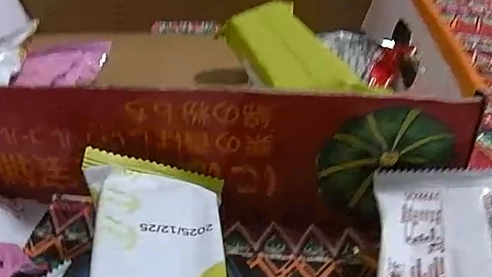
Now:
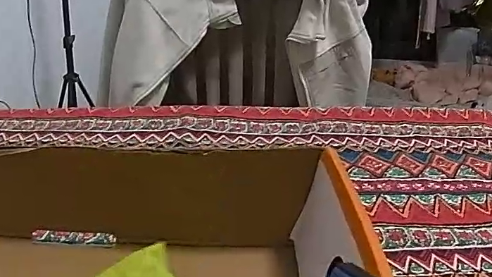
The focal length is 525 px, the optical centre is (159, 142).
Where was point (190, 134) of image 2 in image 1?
out of view
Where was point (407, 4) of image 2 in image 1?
out of view
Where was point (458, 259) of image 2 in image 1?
out of view
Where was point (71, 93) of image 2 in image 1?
out of view
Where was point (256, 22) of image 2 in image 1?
out of view
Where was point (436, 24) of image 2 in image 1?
out of view
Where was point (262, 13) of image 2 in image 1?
out of view
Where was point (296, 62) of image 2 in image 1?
out of view
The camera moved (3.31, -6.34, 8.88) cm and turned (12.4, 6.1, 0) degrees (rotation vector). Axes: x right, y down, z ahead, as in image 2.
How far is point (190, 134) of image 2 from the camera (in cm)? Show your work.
Match in image 1: out of view, so can't triangulate
Estimated depth ~ 51.0 cm
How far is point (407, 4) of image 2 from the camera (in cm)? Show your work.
Match in image 1: out of view, so can't triangulate
Estimated depth ~ 285.9 cm
